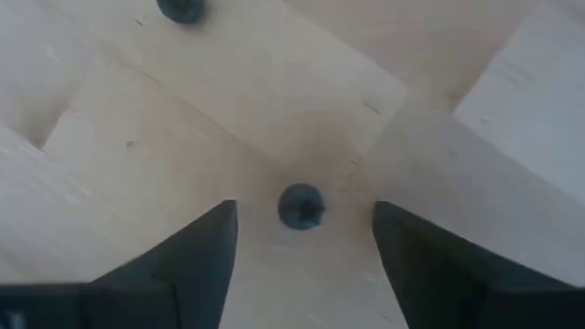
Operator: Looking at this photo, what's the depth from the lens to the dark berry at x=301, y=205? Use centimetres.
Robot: 10.9 centimeters
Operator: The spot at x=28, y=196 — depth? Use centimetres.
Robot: 12.1 centimeters
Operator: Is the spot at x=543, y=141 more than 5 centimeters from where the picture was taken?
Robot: Yep
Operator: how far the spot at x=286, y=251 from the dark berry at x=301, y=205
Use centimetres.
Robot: 1.8 centimeters
